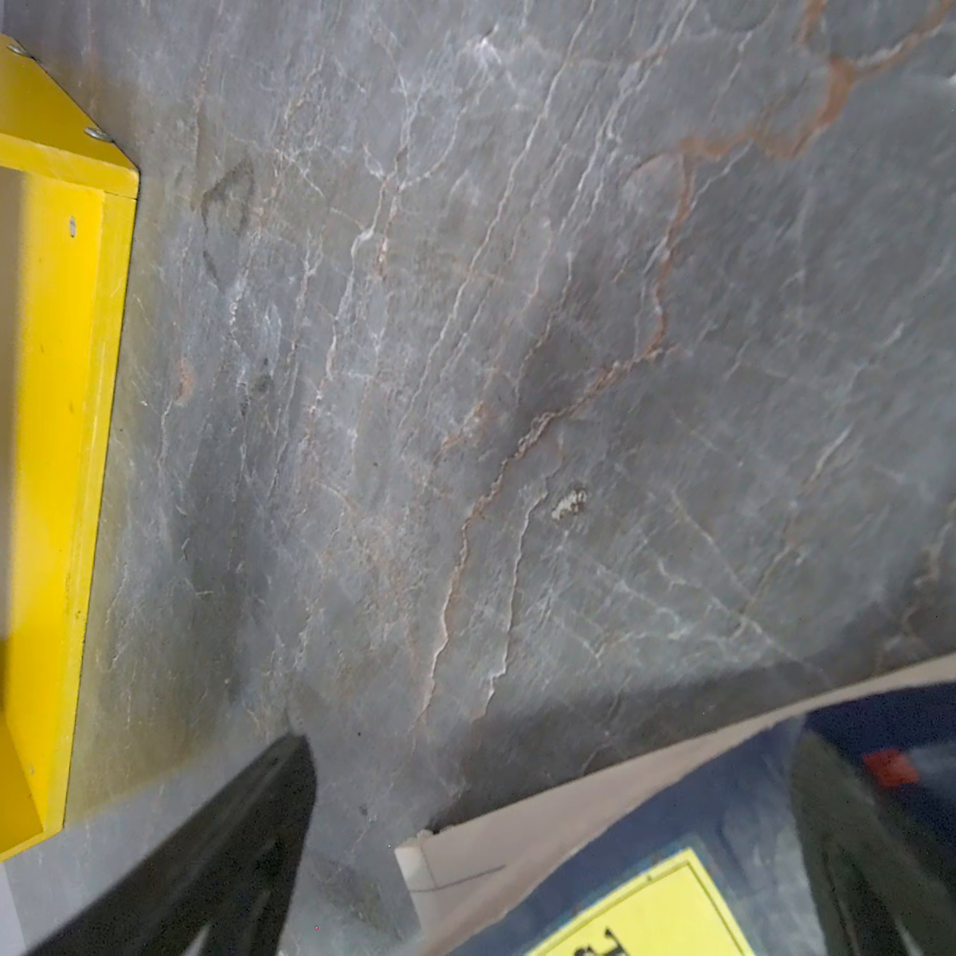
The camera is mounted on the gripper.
Input: Is the yellow label seen at [662, 914] within a radius of 9.9 cm around the gripper fingertips? Write 1 for yes and 0 for no.
Output: 1
